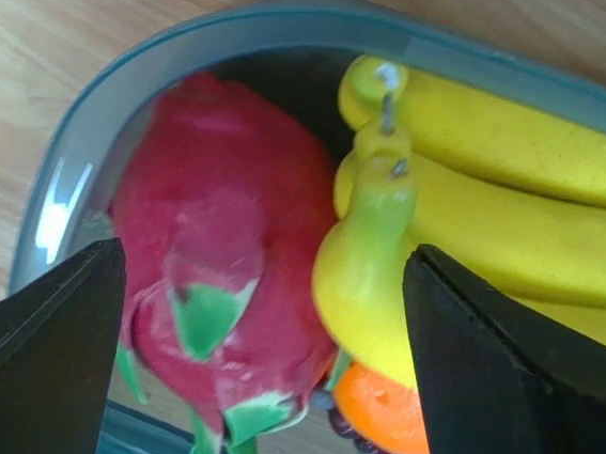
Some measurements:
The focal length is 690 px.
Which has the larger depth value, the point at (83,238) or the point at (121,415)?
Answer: The point at (121,415).
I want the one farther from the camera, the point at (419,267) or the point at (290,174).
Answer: The point at (290,174).
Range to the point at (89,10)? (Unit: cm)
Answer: 24 centimeters.
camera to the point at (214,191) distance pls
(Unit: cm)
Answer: 20 centimeters.
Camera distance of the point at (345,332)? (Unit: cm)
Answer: 19 centimeters.
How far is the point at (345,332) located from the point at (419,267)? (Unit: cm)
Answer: 7 centimeters.
